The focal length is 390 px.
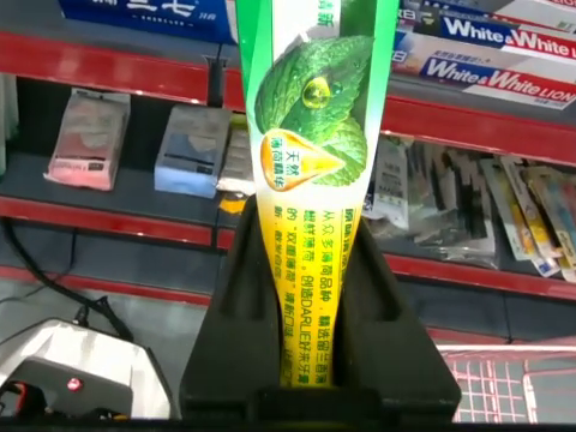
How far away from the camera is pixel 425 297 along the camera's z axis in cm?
119.8

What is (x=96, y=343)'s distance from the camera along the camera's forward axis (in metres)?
0.963

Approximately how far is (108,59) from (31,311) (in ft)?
3.385

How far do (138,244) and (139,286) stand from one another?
12.2 cm

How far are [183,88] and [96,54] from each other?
8.4 centimetres

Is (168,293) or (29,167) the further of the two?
(168,293)

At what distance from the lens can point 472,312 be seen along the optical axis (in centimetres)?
120.4

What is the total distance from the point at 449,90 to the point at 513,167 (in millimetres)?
581

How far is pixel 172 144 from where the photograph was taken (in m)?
0.761

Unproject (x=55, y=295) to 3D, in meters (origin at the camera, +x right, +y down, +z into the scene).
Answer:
(-0.691, 0.238, 1.115)

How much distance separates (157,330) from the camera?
1153 mm

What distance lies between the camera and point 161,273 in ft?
3.637

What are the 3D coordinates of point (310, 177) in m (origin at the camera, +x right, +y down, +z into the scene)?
(0.004, -0.007, 0.073)

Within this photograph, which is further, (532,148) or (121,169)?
(121,169)

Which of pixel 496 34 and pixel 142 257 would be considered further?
pixel 142 257

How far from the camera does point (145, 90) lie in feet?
1.244

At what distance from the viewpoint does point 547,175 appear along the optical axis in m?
0.893
